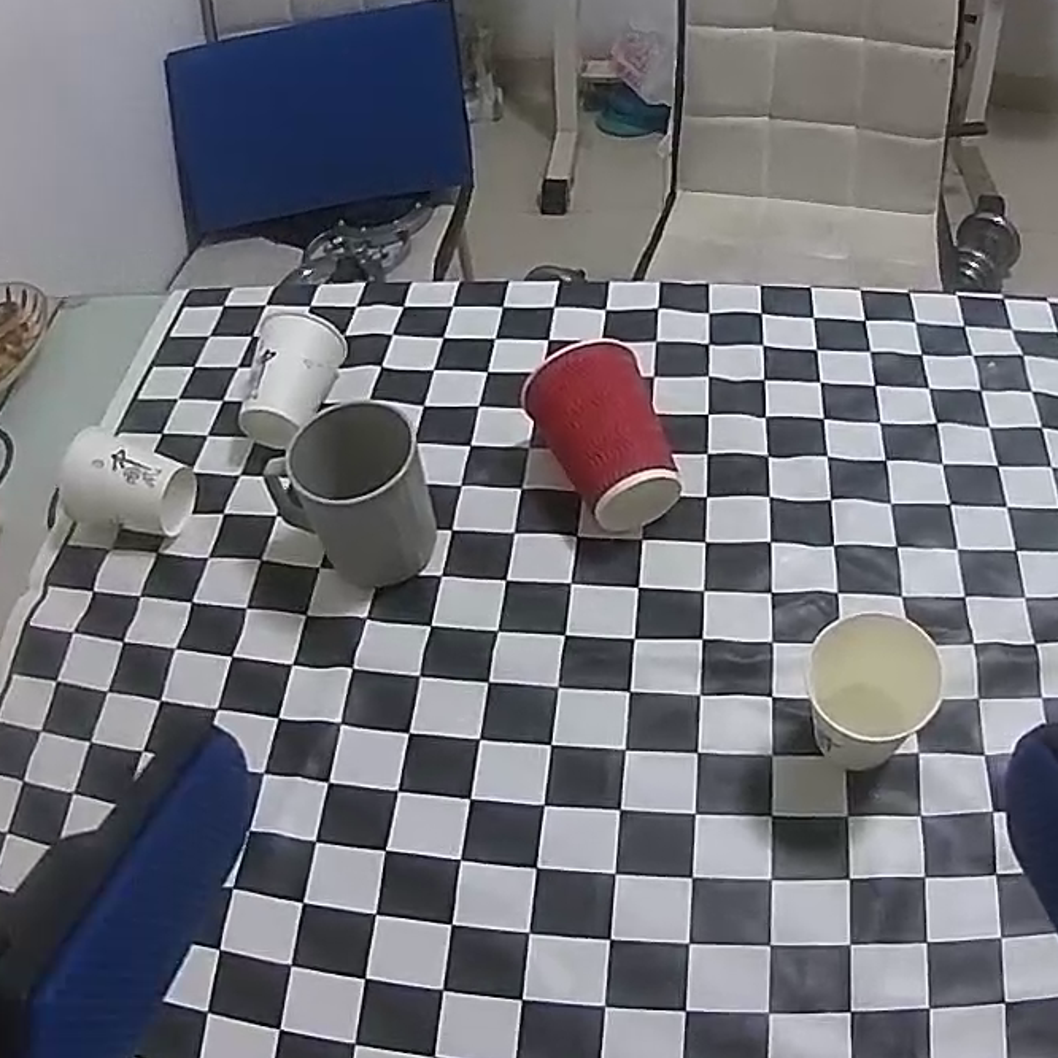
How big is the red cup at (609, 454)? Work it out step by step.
True size ≈ 13.4 cm
Edges: (564, 348), (642, 529)
Apparent size = √((642 − 564)² + (529 − 348)²) = 197 px
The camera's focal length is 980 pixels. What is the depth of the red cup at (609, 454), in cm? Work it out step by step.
Distance from the camera = focal length × true size / apparent size = 980 × 13.4 / 197 = 66.7 cm
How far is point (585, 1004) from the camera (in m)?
0.469
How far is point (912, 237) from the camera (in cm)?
139.9
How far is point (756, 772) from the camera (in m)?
0.559
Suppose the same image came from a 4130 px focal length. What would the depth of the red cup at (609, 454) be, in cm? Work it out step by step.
Distance from the camera = focal length × true size / apparent size = 4130 × 13.4 / 197 = 280.9 cm
